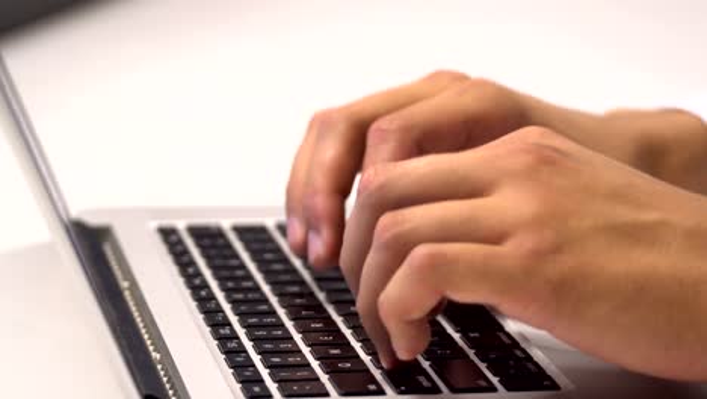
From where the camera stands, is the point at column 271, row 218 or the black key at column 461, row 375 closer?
That's the black key at column 461, row 375.

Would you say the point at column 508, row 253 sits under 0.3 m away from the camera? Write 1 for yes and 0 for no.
0

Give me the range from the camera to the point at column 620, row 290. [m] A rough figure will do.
About 0.66 m from the camera.

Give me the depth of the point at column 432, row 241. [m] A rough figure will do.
Close to 0.68 m.

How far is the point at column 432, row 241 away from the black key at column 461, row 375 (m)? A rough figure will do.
Estimated: 0.05 m.

